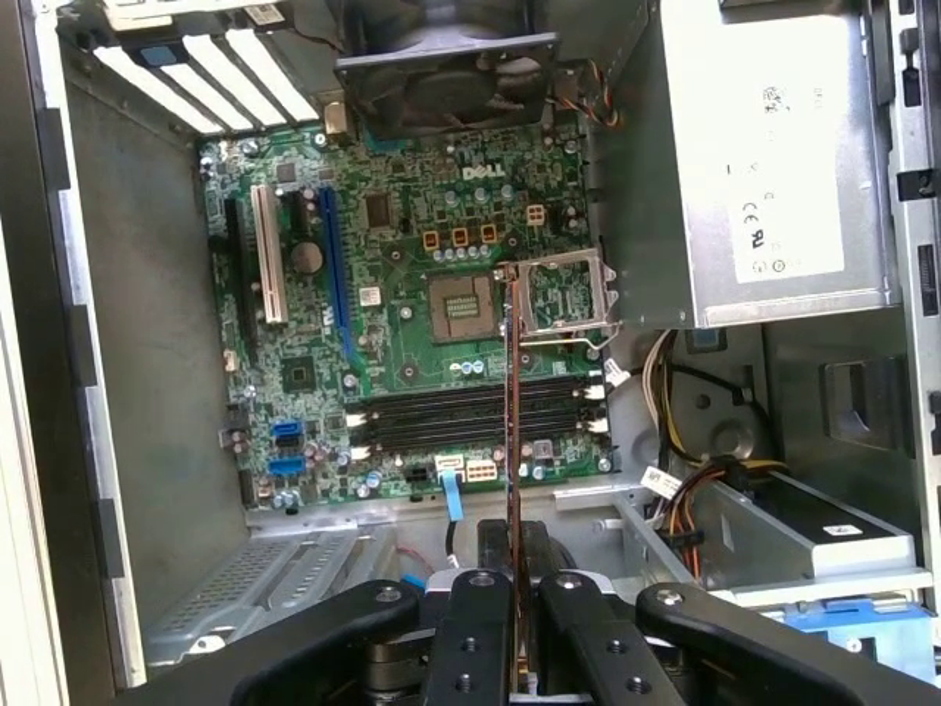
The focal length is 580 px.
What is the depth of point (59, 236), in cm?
22.1
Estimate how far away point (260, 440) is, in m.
0.38
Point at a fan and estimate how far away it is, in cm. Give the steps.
Location: (456, 80)
Edges: (339, 77), (555, 53)
Apparent size = √((555 − 339)² + (77 − 53)²) = 217 px
Real size ≈ 8.9 cm
Depth = focal length × real size / apparent size = 580 × 8.9 / 217 = 23.8 cm
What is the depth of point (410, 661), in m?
0.10
